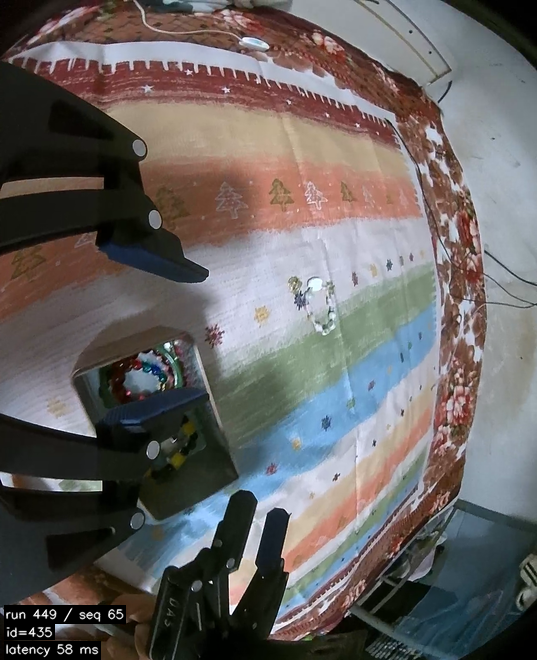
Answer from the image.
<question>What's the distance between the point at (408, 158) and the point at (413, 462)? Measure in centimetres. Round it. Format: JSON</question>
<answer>{"answer_cm": 92}</answer>
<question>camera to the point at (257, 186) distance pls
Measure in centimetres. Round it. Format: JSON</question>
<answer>{"answer_cm": 26}</answer>
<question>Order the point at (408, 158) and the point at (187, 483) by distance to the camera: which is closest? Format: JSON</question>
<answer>{"answer": "point at (187, 483)"}</answer>
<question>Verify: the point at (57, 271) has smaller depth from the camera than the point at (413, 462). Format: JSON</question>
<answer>{"answer": true}</answer>
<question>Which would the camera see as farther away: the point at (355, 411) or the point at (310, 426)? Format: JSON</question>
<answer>{"answer": "point at (355, 411)"}</answer>
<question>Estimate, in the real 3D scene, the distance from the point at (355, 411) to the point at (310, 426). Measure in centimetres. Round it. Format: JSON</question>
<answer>{"answer_cm": 10}</answer>
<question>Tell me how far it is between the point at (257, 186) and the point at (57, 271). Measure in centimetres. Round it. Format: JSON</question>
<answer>{"answer_cm": 23}</answer>
